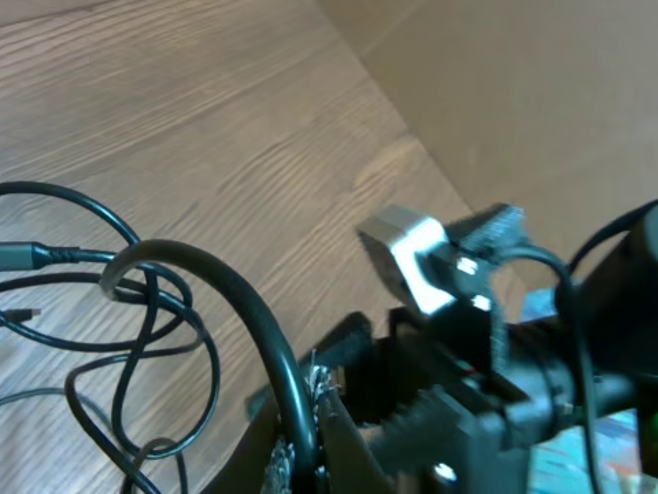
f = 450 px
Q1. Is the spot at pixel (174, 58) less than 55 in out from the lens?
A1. Yep

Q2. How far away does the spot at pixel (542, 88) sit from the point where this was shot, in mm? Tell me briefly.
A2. The spot at pixel (542, 88) sits 738 mm from the camera.

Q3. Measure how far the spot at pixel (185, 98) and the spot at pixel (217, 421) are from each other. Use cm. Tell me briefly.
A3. From the spot at pixel (185, 98) to the spot at pixel (217, 421) it is 38.7 cm.

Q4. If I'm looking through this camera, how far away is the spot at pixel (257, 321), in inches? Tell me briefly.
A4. The distance between the lens and the spot at pixel (257, 321) is 3.1 in.

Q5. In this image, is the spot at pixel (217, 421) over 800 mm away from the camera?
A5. Nope

